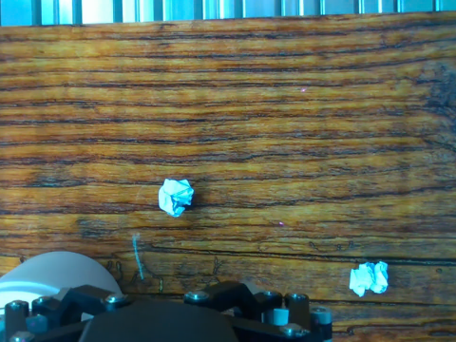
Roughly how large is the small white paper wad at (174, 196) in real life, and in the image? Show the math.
Physical size ~ 3.4 cm
Endpoints: (167, 212), (183, 179)
Apparent size = sqrt((183 - 167)**2 + (212 - 179)**2) = 37 px
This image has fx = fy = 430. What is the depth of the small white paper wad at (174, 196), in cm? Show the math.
Distance from the camera = focal length * physical size / apparent size = 430 * 3.4 / 37 = 39.5 cm
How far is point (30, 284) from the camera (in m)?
0.286
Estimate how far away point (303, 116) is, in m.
0.425
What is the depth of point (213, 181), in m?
0.424
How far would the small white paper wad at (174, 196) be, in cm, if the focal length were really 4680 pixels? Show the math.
Distance from the camera = focal length * physical size / apparent size = 4680 * 3.4 / 37 = 430.1 cm
